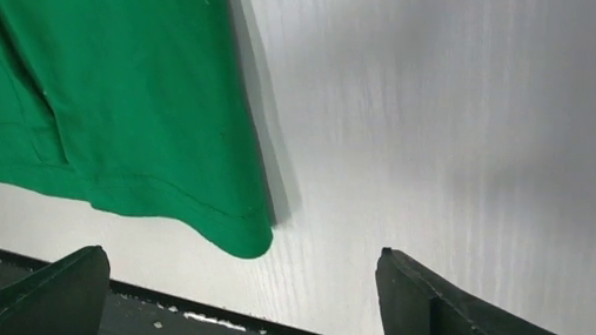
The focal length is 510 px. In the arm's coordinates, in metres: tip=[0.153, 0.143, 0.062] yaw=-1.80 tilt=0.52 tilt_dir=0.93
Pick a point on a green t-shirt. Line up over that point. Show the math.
Green t-shirt: at (41, 25)
Going straight down, the gripper lands at: (306, 167)
Error right in the picture ≈ -0.112 m
Error up in the picture ≈ 0.037 m
Picture right, in the arm's axes = (cos(yaw), sin(yaw)) = (cos(-1.80), sin(-1.80)) = (-0.227, -0.974)
Picture up, in the arm's axes = (-sin(yaw), cos(yaw)) = (0.974, -0.227)
Move = error right × picture right + error up × picture up = -0.112 × (-0.227, -0.974) + 0.037 × (0.974, -0.227) = (0.061, 0.101) m
Target = tip + move = (0.153, 0.143) + (0.061, 0.101) = (0.214, 0.244) m
Length of the move = √(0.061² + 0.101²) = 0.118 m
Already lined up (within 0.02 m)? 0.118 ≥ 0.02, so no
